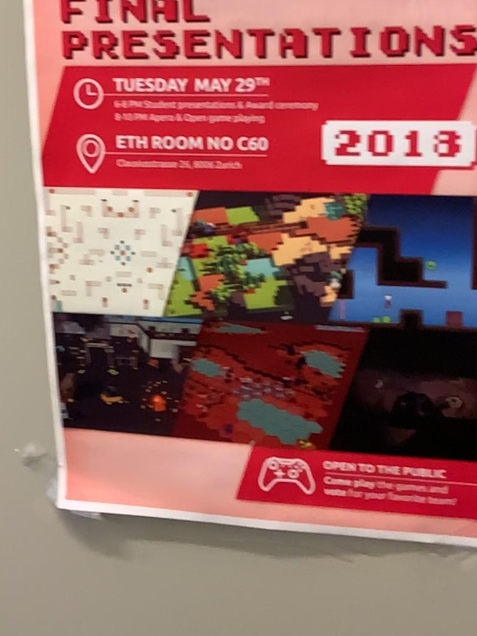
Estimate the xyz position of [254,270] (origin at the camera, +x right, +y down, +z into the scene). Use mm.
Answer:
(10, -29, 617)

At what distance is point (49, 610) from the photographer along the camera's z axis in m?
0.74

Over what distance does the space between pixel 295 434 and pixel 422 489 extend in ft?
0.29

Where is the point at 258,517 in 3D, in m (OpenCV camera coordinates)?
(0.01, 0.13, 0.67)

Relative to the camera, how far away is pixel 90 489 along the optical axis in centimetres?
70

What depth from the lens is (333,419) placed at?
0.63m

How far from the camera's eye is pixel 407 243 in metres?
0.58

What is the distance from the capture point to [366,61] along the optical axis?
22.2 inches

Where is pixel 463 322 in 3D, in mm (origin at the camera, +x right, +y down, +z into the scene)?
(136, 3, 594)

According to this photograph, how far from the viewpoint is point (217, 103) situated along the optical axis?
593 millimetres

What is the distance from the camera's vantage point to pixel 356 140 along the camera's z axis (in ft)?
1.89

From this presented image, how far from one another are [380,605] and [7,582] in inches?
10.8

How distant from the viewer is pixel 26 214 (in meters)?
0.66

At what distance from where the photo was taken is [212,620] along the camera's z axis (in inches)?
27.8
